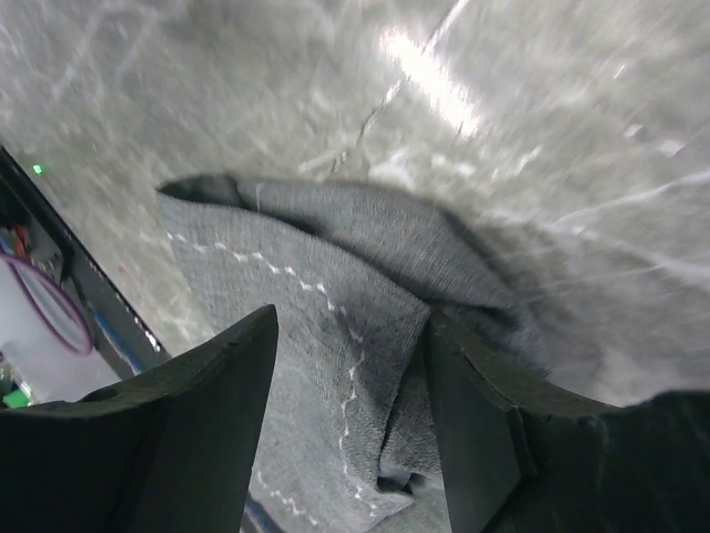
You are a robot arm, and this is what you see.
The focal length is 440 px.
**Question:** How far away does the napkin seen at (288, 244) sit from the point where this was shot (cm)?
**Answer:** Approx. 18.8 cm.

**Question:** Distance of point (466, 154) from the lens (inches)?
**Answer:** Approx. 6.4 in.

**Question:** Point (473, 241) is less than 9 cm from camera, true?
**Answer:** No.

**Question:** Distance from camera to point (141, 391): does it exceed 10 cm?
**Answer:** No.

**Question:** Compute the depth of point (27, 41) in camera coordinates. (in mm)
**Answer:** Approx. 297 mm.

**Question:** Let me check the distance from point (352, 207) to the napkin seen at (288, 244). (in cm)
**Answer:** Approx. 3.3 cm.

